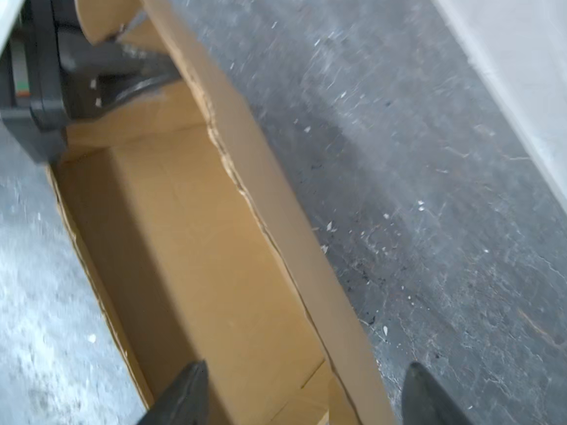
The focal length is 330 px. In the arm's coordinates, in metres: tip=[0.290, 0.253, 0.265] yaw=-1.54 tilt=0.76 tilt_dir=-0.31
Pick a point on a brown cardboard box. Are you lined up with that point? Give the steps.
Brown cardboard box: at (214, 282)
Spot straight below the gripper: (227, 308)
Gap right in the image ≈ -0.012 m
Gap up in the image ≈ 0.021 m
Image right, in the arm's axes = (cos(yaw), sin(yaw)) = (cos(-1.54), sin(-1.54)) = (0.031, -1.000)
Image up, in the arm's axes = (-sin(yaw), cos(yaw)) = (1.000, 0.031)
Move = gap right · image right + gap up · image up = -0.012 · (0.031, -1.000) + 0.021 · (1.000, 0.031) = (0.021, 0.013) m
Target = tip + move = (0.290, 0.253) + (0.021, 0.013) = (0.311, 0.266) m
Length of the move = √(0.021² + 0.013²) = 0.025 m
Lined up (within 0.02 m)? 0.025 ≥ 0.02, so no
